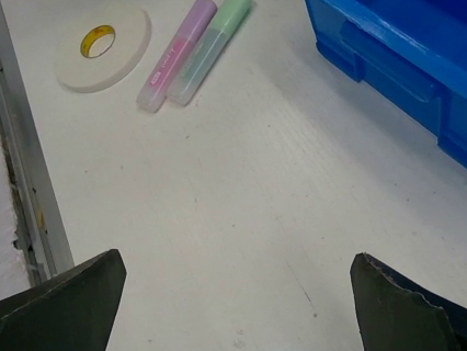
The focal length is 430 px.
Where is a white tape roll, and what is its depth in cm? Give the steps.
Position in the image: (104, 45)
Opposite edges: (63, 82), (144, 11)
Span in the image = √((144 − 63)² + (82 − 11)²) = 108 px
Actual span ≈ 11.1 cm
Distance from the camera = focal length × actual span ÷ span in the image = 430 × 11.1 ÷ 108 = 44.2 cm
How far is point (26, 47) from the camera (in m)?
0.49
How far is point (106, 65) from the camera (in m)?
0.42
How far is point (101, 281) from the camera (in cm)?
13.1
